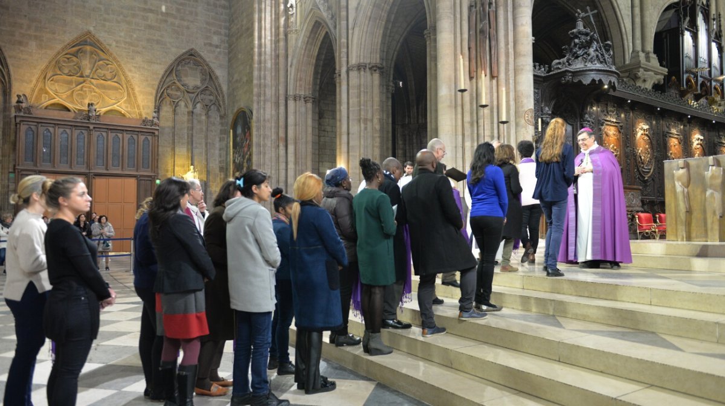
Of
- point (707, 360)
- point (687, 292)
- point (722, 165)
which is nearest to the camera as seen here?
point (707, 360)

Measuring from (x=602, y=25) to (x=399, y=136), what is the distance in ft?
34.1

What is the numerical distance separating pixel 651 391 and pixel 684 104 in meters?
16.0

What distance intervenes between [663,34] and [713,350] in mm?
18882

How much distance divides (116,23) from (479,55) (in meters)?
16.7

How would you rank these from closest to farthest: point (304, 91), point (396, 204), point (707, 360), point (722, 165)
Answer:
point (707, 360), point (396, 204), point (722, 165), point (304, 91)

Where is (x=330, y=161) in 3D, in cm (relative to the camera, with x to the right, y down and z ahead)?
(-129, -168, 2184)

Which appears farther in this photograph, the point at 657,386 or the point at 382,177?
the point at 382,177

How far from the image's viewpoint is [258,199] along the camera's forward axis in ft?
12.0

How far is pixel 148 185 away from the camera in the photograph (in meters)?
20.8

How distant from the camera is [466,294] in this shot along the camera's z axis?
4.52 m

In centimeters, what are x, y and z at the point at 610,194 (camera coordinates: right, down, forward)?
(260, -9, 574)

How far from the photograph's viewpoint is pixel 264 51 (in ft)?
66.9

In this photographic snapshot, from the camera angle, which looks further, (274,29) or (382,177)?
(274,29)

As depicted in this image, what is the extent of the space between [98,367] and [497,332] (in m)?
3.41

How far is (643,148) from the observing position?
15.3 meters

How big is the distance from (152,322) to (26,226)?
106 centimetres

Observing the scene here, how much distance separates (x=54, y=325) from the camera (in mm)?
2758

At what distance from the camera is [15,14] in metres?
19.8

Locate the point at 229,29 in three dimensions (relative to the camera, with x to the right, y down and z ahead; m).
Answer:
(-5.88, -7.67, 24.16)

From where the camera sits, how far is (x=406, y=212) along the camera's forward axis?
4.60 metres

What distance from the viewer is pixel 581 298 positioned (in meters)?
4.65
